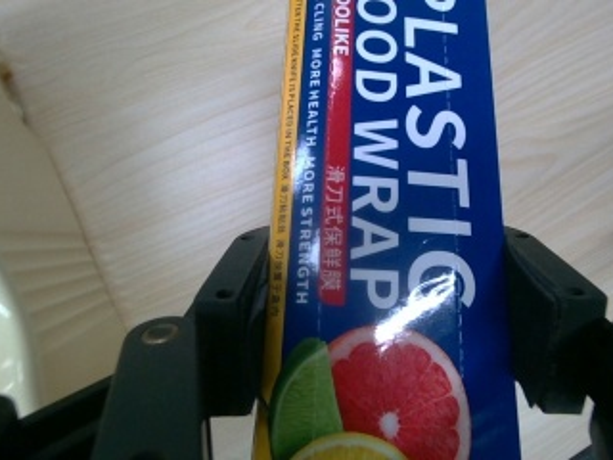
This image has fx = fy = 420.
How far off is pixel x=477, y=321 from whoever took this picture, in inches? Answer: 3.3 inches
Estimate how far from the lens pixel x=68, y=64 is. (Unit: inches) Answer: 11.0 inches
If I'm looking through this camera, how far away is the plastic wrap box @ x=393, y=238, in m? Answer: 0.089 metres
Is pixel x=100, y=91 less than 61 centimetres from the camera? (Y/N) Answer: Y
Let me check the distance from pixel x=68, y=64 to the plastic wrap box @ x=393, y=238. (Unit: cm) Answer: 28.0 centimetres
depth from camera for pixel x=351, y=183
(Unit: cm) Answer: 9.2 centimetres
